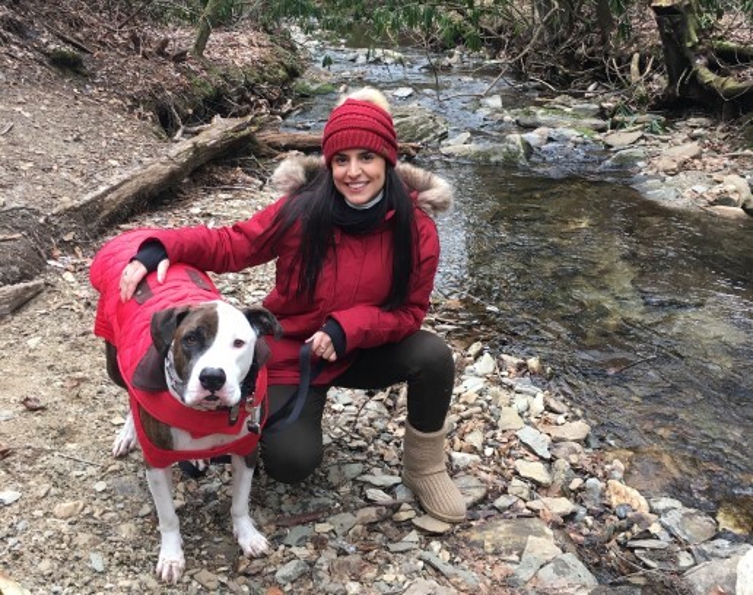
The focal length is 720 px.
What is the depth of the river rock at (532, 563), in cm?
285.4
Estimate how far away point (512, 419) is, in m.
3.914
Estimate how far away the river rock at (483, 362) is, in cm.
451.2
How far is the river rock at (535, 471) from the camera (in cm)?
348.0
